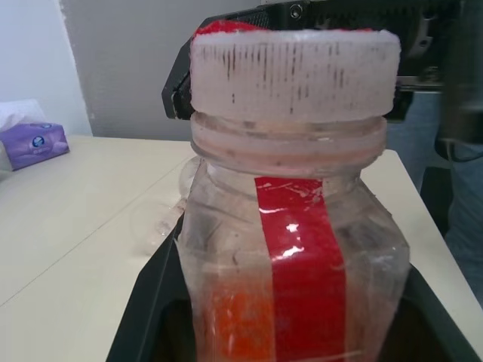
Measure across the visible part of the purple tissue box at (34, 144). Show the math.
Physical size ≈ 7.6 cm
Opposite edges: (28, 124), (40, 161)
Size in pixels = √((40 - 28)² + (161 - 124)²) = 39 px
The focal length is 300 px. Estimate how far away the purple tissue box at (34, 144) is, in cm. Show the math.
Distance = focal length · physical size / size in pixels = 300 · 7.6 / 39 = 58.5 cm
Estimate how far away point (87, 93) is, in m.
0.796
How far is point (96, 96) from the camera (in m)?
0.792
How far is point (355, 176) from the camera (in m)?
0.065
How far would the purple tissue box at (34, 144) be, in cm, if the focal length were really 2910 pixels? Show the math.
Distance = focal length · physical size / size in pixels = 2910 · 7.6 / 39 = 567.1 cm
